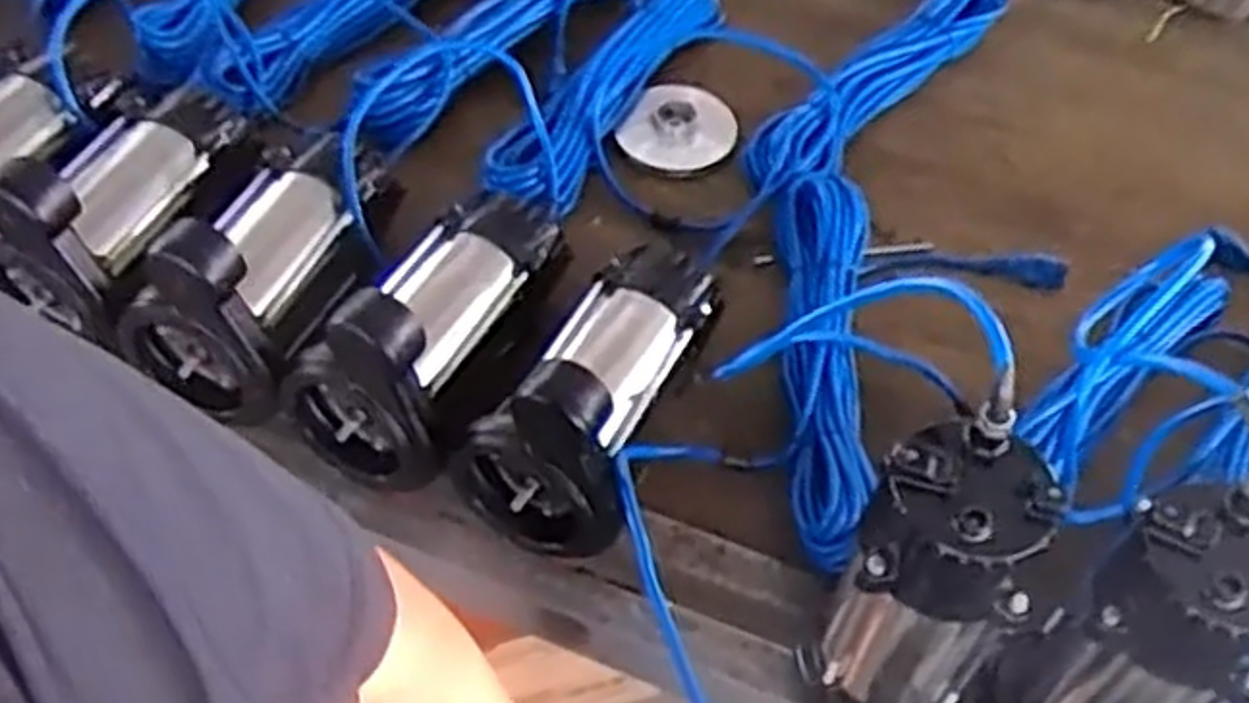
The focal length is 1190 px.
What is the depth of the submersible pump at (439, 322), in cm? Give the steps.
Endpoints: (492, 192), (338, 470)
True size: about 22.8 cm
Size in the image = sqrt((492 - 338)^2 + (470 - 192)^2) = 318 px
Distance = focal length * true size / size in the image = 1190 * 22.8 / 318 = 85.3 cm
